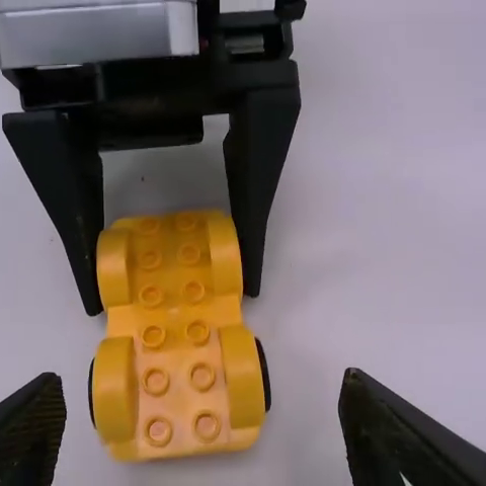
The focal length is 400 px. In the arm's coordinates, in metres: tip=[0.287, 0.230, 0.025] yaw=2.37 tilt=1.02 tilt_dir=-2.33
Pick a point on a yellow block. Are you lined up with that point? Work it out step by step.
Yellow block: pixel (179, 387)
Going straight down, the gripper lands at: (204, 419)
Gap right in the image: about -0.008 m
Gap up in the image: about 0.010 m
Image right, in the arm's axes = (cos(yaw), sin(yaw)) = (cos(2.37), sin(2.37)) = (-0.717, 0.697)
Image up, in the arm's axes = (-sin(yaw), cos(yaw)) = (-0.697, -0.717)
Move = gap right * image right + gap up * image up = -0.008 * (-0.717, 0.697) + 0.010 * (-0.697, -0.717) = (-0.001, -0.013) m
Goal = tip + move = (0.287, 0.230) + (-0.001, -0.013) = (0.286, 0.217) m
Length of the move = sqrt((-0.001)^2 + (-0.013)^2) = 0.013 m
Lined up (within 0.02 m)? 0.013 < 0.02, so yes
